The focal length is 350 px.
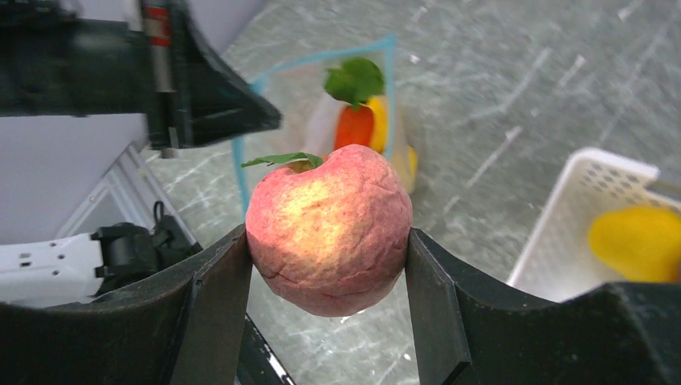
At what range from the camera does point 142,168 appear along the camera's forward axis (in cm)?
65.2

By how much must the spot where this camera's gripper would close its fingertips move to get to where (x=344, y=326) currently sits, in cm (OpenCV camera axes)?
(0.2, 15.4, 29.4)

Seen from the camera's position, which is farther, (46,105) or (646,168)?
(646,168)

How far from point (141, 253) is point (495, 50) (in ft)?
1.75

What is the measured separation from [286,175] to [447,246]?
0.34 meters

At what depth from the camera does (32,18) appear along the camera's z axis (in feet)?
0.61

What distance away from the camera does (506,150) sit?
0.42 metres

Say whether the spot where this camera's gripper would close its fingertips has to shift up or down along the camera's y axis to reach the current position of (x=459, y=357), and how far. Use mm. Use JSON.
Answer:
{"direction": "down", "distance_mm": 18}

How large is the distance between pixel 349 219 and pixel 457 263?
0.120ft

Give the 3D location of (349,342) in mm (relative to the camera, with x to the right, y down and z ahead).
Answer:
(4, 190, 435)

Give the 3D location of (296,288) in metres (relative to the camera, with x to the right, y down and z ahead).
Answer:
(-0.017, 0.034, 0.120)

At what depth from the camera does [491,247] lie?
404mm

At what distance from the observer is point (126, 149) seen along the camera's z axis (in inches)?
26.87

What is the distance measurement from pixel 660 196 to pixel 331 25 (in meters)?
0.49

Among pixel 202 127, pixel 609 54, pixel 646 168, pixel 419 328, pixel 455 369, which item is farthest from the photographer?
pixel 609 54

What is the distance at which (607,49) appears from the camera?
412mm

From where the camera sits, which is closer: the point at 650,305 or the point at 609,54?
the point at 650,305

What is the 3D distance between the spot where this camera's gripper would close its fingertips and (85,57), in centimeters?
17.8

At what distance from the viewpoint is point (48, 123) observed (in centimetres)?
56.5

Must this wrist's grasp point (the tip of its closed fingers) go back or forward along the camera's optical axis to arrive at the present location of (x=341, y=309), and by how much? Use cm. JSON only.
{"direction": "back", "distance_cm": 2.4}

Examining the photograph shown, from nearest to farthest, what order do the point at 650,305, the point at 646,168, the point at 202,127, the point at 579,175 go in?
1. the point at 650,305
2. the point at 202,127
3. the point at 646,168
4. the point at 579,175

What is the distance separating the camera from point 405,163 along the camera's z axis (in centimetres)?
41.5

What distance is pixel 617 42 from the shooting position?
1.348 ft

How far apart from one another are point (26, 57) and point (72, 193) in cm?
60.5

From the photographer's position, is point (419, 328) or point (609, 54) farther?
point (609, 54)

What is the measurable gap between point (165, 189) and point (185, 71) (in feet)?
1.51

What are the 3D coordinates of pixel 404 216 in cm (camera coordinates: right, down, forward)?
(2.2, 1.0, 13.1)
